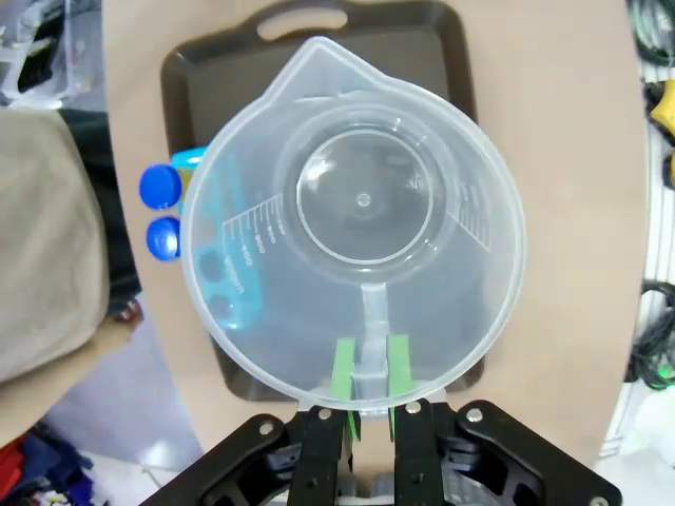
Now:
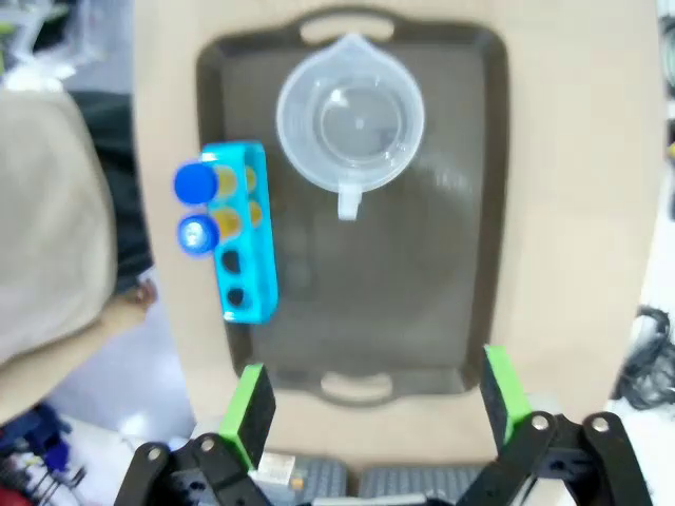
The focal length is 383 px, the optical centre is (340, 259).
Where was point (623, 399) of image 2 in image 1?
[640, 380]
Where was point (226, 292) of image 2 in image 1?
[206, 299]
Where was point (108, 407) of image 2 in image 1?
[124, 438]
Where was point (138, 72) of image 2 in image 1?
[109, 91]
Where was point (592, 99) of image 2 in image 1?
[563, 64]
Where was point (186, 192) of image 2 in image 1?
[150, 195]
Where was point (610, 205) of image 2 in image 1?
[597, 171]
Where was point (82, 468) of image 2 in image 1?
[106, 503]
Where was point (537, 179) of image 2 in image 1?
[516, 153]
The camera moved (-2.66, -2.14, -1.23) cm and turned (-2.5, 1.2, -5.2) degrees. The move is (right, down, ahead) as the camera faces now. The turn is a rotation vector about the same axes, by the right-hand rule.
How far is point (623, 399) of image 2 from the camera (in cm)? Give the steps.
Match in image 1: (640, 380)
Lens distortion: too large to triangulate
Depth ≈ 57.1 cm
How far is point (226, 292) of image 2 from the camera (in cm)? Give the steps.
Match in image 1: (206, 299)
Lens distortion: too large to triangulate
Depth ≈ 35.4 cm
